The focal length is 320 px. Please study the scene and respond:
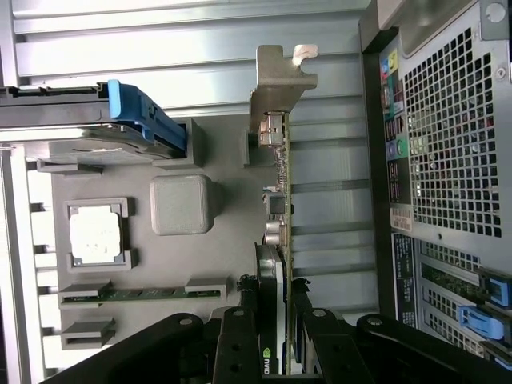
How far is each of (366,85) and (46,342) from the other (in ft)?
1.257

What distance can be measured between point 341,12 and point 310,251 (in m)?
0.225

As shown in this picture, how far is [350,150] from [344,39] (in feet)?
0.338

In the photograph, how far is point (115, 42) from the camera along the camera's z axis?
0.962 feet

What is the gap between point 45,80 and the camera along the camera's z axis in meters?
0.296

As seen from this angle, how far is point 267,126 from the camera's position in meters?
0.154

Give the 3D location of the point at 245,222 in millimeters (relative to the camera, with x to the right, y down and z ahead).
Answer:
(-9, 24, 292)

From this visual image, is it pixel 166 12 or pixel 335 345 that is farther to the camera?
pixel 166 12

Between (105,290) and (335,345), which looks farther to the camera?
(105,290)

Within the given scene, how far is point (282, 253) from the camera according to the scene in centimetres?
15.2

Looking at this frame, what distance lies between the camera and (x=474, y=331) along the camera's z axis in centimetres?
18.2

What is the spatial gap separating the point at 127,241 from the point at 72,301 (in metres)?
0.066

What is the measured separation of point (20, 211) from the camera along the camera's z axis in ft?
0.971

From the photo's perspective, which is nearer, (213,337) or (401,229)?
(213,337)

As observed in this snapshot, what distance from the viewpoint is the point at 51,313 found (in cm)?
29.9

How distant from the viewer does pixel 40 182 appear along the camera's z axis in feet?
0.966

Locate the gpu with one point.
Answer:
[281, 184]

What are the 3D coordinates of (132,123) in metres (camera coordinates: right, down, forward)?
(-0.059, -0.035, 0.151)
